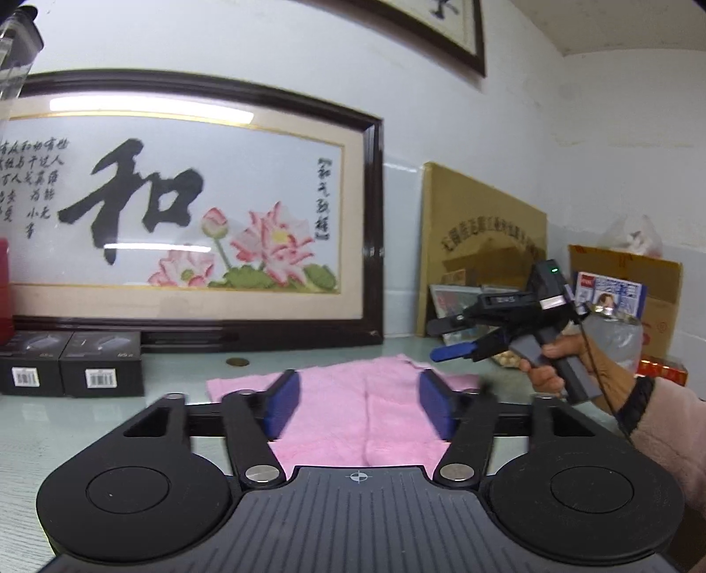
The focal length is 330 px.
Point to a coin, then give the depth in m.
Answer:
[237, 362], 0.450 m

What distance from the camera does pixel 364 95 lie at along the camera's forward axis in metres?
0.61

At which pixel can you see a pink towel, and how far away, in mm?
[353, 411], 335 mm

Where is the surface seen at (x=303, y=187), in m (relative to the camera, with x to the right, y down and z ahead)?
(-0.098, -0.195, 0.546)

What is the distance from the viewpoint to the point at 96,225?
0.36 meters

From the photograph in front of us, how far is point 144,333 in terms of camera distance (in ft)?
1.31

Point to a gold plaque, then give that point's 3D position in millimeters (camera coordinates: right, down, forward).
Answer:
(480, 246), at (310, -136, 804)

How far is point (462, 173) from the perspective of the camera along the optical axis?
0.76m

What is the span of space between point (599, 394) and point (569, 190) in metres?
1.11

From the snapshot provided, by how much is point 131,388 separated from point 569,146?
1.53 meters

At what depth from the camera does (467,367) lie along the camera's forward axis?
557mm

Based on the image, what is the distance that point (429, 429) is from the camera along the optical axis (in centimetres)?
31.5

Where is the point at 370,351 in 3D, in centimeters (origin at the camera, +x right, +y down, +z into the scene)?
(1.8, 9.4, 58.0)

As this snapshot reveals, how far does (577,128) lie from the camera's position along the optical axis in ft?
3.31

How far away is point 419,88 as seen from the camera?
67.5cm

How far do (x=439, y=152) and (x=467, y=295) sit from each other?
0.36m

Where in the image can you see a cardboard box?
[652,300]

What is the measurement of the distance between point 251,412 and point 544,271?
383mm

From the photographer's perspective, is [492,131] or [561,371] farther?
[492,131]

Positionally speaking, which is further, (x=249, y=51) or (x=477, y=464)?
(x=249, y=51)

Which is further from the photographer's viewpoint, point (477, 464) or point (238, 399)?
point (238, 399)
